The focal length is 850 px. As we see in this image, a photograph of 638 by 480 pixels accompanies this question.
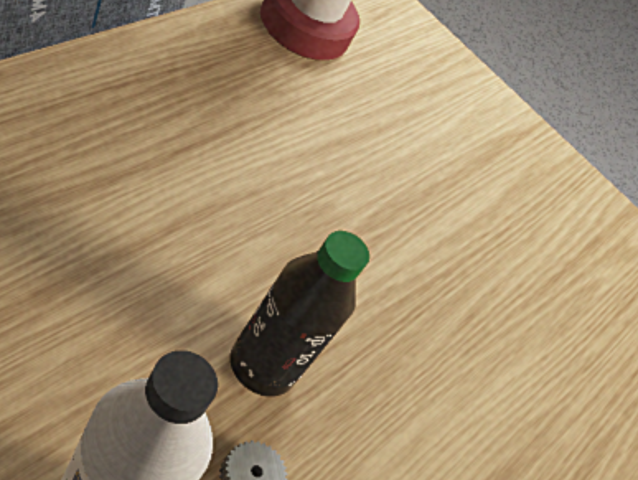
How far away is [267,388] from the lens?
602 millimetres

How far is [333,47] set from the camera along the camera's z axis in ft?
2.841

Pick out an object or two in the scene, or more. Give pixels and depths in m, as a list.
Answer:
- bottle (132, 467): 0.383 m

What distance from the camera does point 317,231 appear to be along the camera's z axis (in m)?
0.732

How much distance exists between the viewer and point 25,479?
0.505 meters

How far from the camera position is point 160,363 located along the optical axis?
36.8cm

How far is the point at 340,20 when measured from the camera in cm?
87.5

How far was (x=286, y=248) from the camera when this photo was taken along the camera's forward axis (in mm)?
705

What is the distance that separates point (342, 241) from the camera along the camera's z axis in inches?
20.70
